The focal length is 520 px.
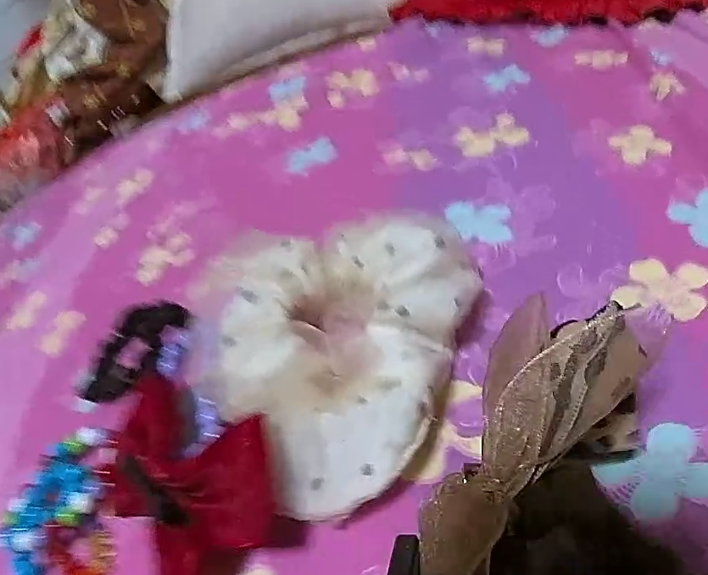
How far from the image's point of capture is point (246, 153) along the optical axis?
407mm

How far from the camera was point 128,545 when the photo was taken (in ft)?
0.619

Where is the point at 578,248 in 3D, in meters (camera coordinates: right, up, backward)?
(0.097, 0.020, -0.216)

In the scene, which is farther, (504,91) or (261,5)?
(261,5)

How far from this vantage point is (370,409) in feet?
0.539

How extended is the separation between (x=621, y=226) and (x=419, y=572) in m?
0.188

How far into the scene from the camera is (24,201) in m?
0.675

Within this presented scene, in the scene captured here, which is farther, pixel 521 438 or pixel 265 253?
pixel 265 253

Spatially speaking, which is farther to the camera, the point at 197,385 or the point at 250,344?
the point at 197,385

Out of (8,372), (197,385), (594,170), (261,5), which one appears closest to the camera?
(197,385)

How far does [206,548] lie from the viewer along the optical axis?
147 millimetres

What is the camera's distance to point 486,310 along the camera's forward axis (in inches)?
8.19

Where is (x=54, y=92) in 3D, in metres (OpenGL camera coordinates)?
(-0.563, 0.395, -0.819)

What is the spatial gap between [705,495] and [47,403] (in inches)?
13.46

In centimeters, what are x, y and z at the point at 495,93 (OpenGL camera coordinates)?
(9.4, 14.5, -35.4)

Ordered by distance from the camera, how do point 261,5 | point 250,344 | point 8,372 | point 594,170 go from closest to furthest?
point 250,344 → point 594,170 → point 8,372 → point 261,5

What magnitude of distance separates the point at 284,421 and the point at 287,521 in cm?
3.6

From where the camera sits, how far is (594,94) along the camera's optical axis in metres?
0.318

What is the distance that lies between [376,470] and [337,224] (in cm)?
16.4

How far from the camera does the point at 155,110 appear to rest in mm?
806

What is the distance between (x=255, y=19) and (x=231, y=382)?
698 mm

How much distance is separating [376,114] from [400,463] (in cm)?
29.2

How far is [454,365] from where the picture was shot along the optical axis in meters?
0.193
